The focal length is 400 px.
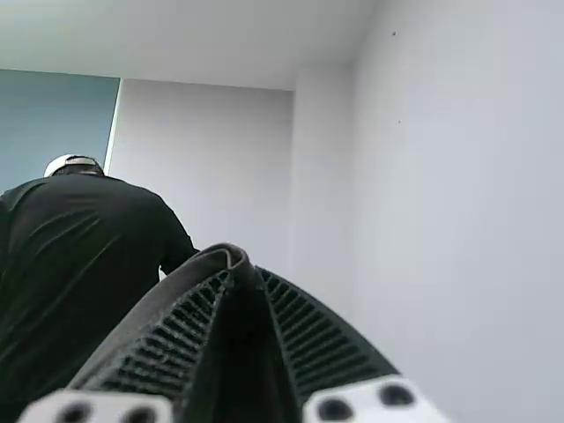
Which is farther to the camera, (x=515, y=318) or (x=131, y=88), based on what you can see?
(x=131, y=88)

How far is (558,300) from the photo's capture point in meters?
0.444

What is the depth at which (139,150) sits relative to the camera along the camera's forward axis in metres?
1.477

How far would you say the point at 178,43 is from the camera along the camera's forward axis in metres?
1.290

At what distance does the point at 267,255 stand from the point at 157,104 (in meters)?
0.704

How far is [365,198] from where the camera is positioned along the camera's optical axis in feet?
3.575

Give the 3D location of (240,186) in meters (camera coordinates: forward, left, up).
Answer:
(1.414, 0.131, 0.071)

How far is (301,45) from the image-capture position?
1.227m

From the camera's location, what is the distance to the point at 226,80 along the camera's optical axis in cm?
143.9

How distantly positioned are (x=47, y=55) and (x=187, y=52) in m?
0.538

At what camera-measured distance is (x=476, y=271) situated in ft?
1.969

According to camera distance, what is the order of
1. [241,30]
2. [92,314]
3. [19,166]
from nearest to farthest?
[92,314], [241,30], [19,166]

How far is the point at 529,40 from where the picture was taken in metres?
0.509

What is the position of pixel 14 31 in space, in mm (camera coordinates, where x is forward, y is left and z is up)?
(1332, 877, 585)

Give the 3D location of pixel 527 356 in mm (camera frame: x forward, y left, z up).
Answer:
(493, -308, -185)

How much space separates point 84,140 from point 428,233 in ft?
4.456

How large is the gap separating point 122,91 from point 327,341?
1.628 metres

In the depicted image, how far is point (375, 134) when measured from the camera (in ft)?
3.397

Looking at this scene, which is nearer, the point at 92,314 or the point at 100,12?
the point at 92,314

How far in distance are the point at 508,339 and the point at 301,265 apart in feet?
2.290

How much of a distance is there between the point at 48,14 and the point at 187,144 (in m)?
0.574

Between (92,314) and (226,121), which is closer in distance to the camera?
(92,314)

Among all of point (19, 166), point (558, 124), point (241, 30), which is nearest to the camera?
point (558, 124)
